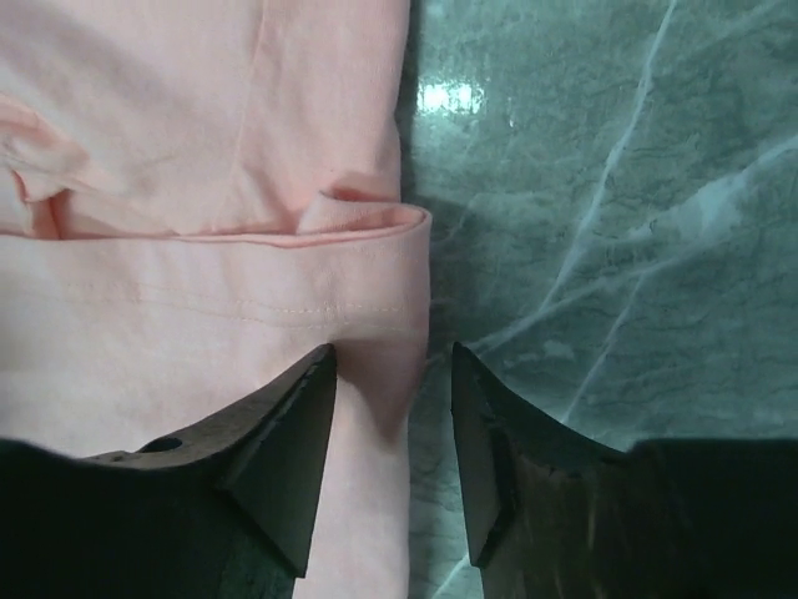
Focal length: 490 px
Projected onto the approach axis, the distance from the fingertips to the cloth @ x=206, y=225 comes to 42 mm.
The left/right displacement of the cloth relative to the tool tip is 63 mm to the left.
